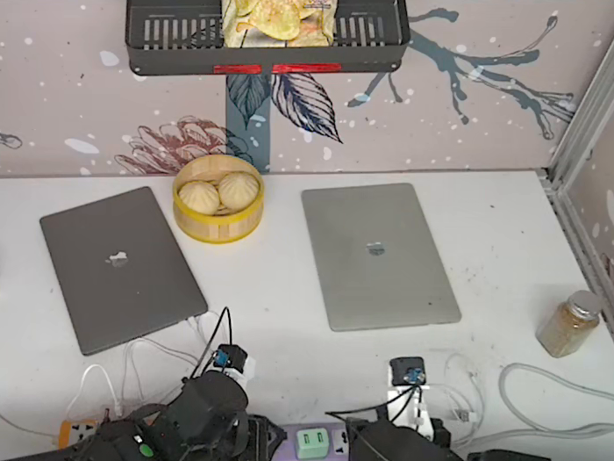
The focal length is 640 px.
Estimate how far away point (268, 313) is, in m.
1.039
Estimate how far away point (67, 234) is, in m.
1.140
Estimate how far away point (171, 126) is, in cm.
120.3
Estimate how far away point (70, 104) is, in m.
1.152
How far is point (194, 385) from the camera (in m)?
0.645
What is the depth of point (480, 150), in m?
1.249
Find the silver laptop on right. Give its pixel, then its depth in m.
(377, 259), 1.091 m
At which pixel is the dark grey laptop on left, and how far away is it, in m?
(123, 276), 1.080 m
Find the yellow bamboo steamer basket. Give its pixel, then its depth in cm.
(218, 198), 113.1 cm
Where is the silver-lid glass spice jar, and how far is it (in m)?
(568, 325), 0.927 m
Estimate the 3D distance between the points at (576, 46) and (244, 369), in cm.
82.3
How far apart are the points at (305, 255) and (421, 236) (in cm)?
21.2
